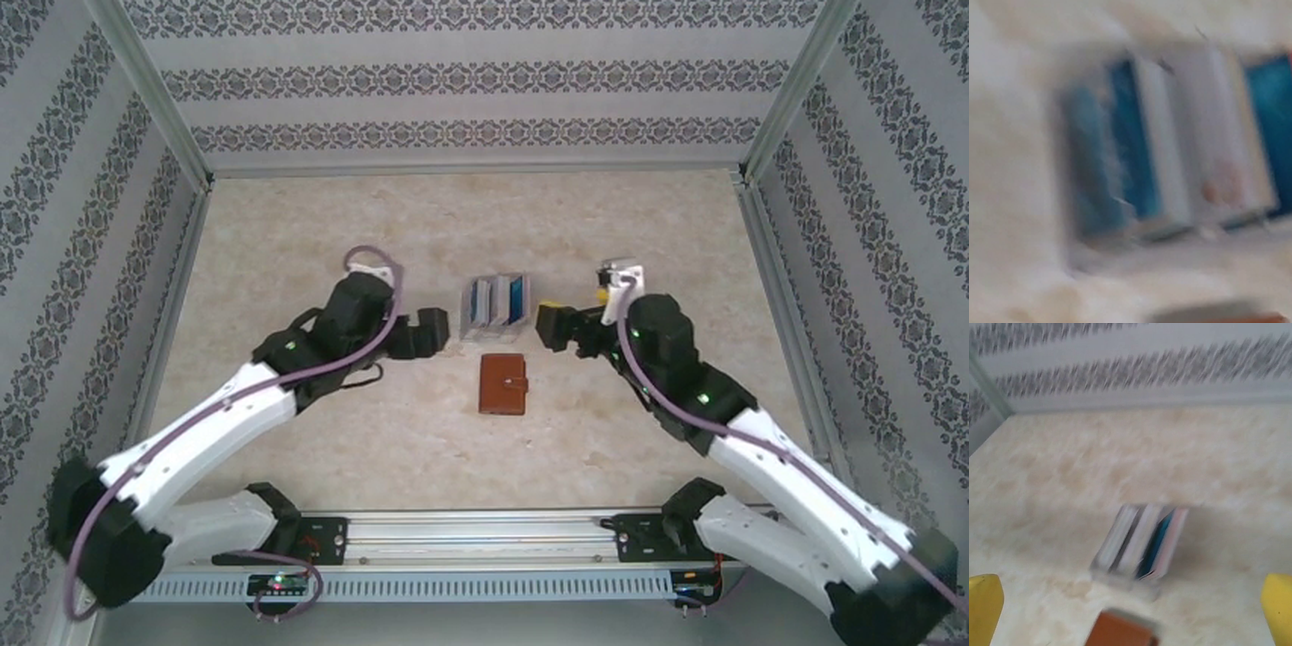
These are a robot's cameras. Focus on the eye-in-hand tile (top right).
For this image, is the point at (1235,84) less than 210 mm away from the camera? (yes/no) no
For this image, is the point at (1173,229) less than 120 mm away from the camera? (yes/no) no
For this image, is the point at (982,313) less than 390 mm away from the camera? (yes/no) yes
